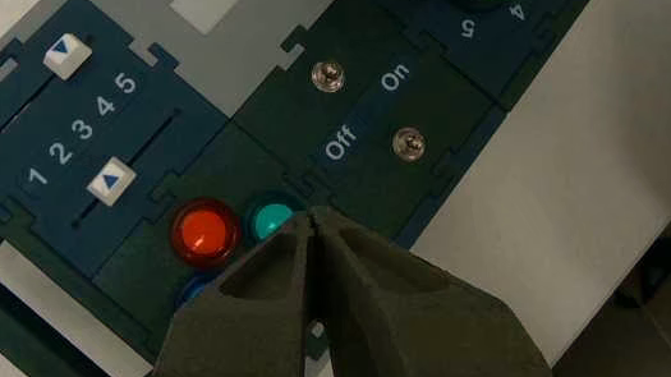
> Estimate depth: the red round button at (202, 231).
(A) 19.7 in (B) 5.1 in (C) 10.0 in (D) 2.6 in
(C)
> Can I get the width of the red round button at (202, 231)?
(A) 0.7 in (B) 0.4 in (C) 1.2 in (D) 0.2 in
(C)
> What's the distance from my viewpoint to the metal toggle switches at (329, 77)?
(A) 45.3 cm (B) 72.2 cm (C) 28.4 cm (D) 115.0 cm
(C)
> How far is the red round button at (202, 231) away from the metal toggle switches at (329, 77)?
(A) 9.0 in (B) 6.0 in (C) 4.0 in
(C)
